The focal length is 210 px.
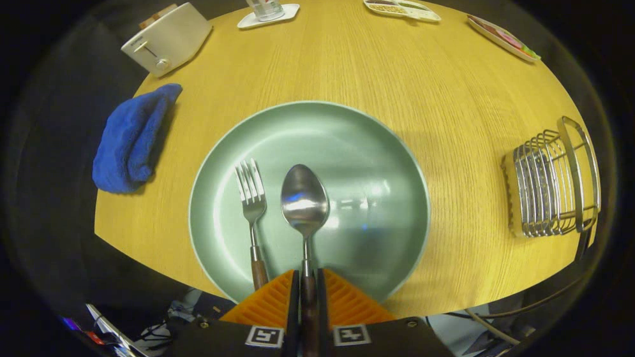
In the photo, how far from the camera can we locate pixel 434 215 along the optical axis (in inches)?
5.91

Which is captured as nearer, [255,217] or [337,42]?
[255,217]

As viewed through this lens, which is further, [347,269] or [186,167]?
[186,167]

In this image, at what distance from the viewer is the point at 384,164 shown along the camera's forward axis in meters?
0.159

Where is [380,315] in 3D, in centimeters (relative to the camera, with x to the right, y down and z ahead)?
(3.2, 7.9, 7.7)

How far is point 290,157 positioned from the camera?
18.0cm

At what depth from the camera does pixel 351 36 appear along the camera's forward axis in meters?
0.226

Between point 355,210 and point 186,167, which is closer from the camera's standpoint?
point 355,210

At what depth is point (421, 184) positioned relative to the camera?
5.42 inches

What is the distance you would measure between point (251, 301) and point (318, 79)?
24.3 cm

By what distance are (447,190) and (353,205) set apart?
86 millimetres

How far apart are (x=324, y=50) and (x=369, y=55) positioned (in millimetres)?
60

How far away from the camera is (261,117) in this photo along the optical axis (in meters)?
0.176

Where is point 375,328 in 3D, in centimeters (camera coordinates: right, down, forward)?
(2.5, 7.1, 6.0)

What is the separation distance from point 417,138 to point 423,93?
67 mm

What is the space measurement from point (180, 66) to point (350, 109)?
15.30 inches

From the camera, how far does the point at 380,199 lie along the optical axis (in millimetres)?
156

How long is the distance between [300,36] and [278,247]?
335 millimetres

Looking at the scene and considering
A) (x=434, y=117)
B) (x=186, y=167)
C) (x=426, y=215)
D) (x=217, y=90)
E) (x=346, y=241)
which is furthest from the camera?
(x=217, y=90)

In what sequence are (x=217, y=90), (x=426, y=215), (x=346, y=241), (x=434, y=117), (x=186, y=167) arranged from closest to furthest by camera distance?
1. (x=426, y=215)
2. (x=346, y=241)
3. (x=434, y=117)
4. (x=186, y=167)
5. (x=217, y=90)

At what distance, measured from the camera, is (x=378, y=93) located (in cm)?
19.0

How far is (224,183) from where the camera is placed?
7.11 inches

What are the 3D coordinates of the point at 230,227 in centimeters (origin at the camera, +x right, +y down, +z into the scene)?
(-7.8, 5.0, 16.9)
